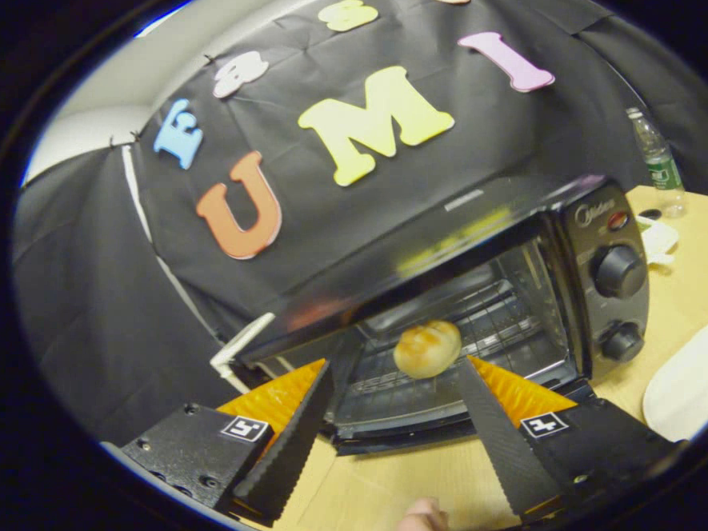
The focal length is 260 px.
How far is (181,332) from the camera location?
766 millimetres

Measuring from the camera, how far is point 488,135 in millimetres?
469

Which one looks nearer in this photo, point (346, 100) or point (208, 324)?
point (346, 100)

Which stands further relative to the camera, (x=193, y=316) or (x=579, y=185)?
(x=193, y=316)

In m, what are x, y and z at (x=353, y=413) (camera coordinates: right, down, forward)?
(-0.008, 0.199, 0.254)

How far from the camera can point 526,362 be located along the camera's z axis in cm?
19.3

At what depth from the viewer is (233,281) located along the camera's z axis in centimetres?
77.3

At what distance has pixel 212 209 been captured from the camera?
722mm

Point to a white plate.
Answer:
(698, 378)

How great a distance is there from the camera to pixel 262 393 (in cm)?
10.3

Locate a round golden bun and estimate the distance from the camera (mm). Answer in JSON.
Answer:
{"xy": [427, 349], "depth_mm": 271}

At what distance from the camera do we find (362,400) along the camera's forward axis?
271 mm

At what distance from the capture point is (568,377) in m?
0.141

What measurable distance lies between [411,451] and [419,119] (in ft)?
2.358

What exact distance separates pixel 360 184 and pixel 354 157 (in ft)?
0.279

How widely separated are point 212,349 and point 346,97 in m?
1.079

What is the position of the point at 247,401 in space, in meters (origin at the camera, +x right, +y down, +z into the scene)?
(-0.052, 0.070, 0.093)

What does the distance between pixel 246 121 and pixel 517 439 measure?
2.973ft

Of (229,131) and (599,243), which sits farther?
(229,131)
